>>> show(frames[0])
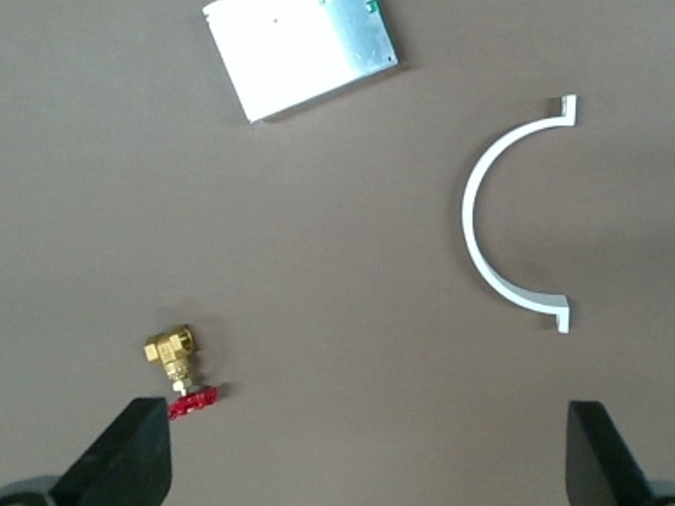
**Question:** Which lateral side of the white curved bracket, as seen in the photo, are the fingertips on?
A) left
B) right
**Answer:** A

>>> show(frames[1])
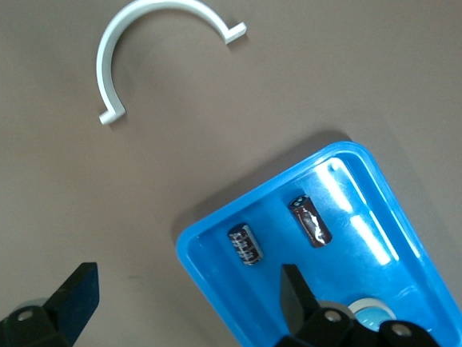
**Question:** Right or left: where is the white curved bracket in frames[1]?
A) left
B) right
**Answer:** A

